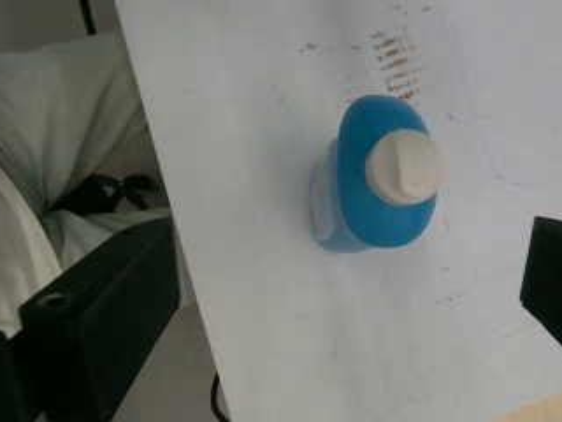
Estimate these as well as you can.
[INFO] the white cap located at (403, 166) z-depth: 150 millimetres.
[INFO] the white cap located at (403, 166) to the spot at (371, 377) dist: 251 millimetres.
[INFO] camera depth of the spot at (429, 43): 365 millimetres.
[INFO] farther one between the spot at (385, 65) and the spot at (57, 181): The spot at (57, 181).
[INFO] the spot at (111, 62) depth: 498 millimetres.
